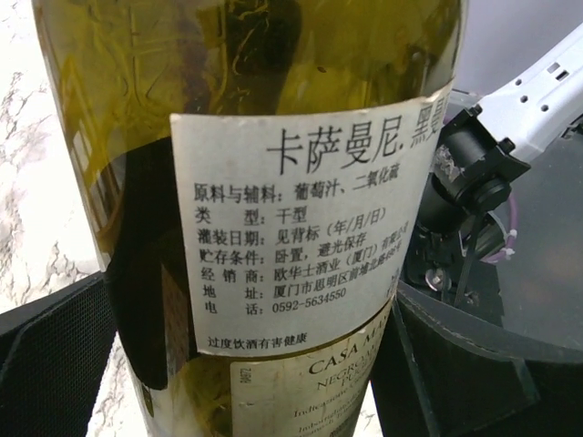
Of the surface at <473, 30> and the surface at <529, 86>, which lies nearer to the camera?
surface at <529, 86>
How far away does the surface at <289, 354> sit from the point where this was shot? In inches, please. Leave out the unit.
3.1
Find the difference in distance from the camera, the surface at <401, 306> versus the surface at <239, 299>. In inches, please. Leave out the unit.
1.5
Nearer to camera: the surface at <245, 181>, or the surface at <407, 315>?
surface at <245, 181>
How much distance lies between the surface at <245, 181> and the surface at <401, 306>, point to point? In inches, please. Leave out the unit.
2.6
